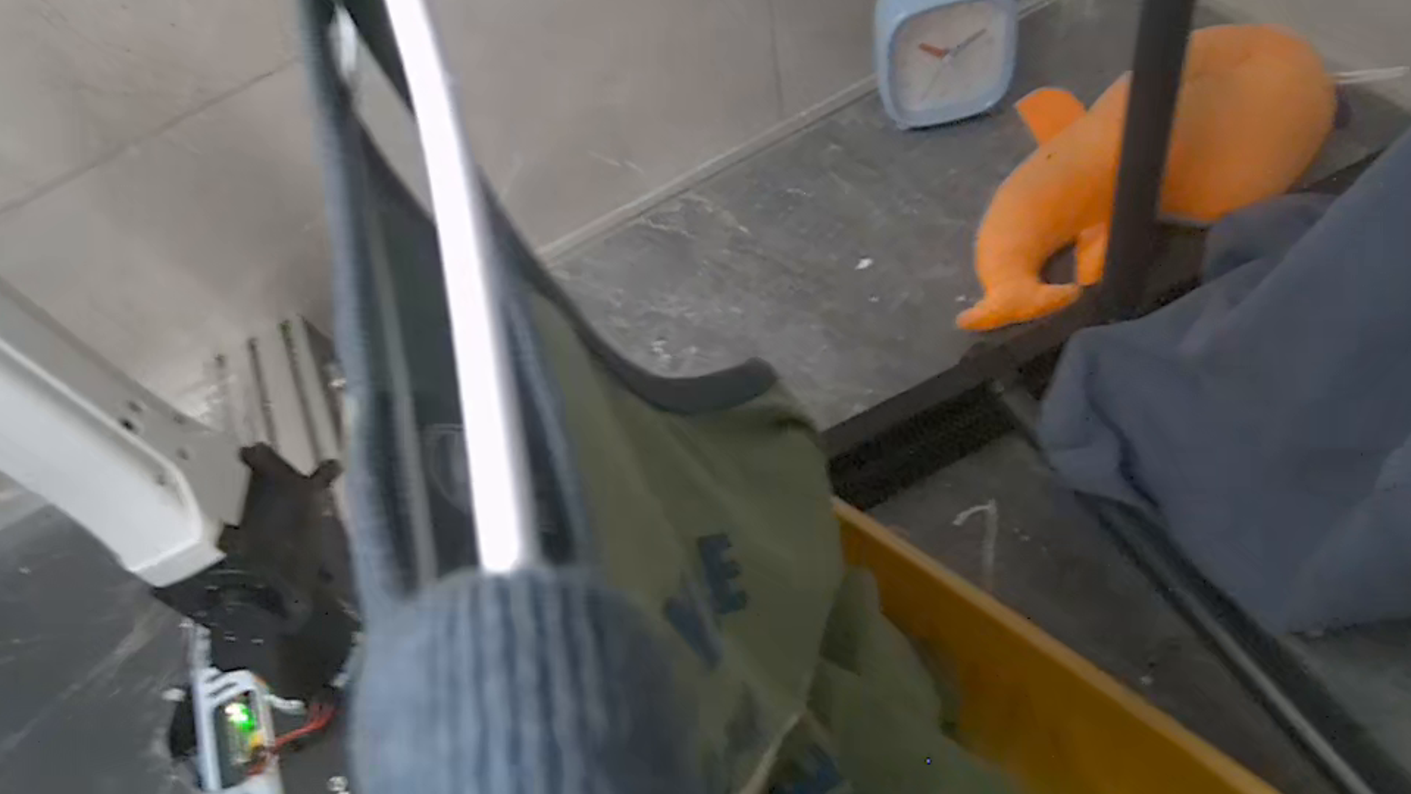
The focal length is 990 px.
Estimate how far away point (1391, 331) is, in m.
0.253
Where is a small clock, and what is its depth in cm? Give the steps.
Position in the image: (939, 0)
Endpoints: (875, 51), (1014, 26)
Size in pixels = √((1014 − 875)² + (51 − 26)²) = 141 px
Actual size ≈ 9.3 cm
Distance = focal length × actual size / size in pixels = 990 × 9.3 / 141 = 65.3 cm
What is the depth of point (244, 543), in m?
0.475
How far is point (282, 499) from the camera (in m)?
0.504
